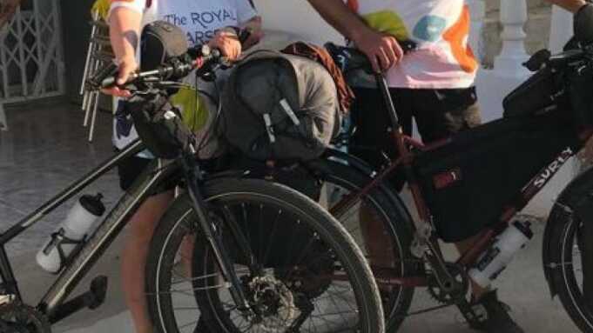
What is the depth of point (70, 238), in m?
2.727
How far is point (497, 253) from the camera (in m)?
2.936
